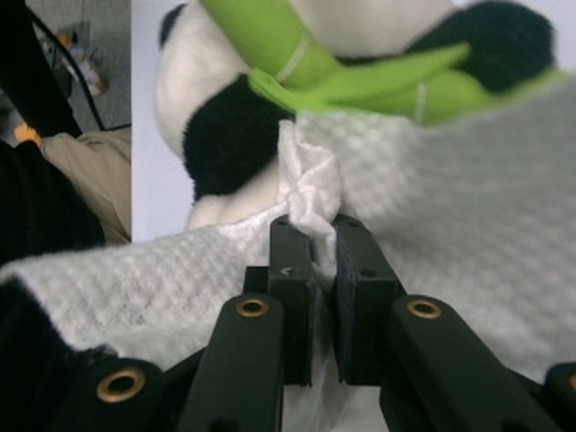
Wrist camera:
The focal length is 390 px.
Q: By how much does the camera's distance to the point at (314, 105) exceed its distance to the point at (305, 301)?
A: About 41 millimeters.
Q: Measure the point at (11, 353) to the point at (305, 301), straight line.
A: About 273 millimeters.
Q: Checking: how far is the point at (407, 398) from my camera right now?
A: About 66 millimeters.
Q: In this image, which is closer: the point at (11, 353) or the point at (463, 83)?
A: The point at (463, 83).
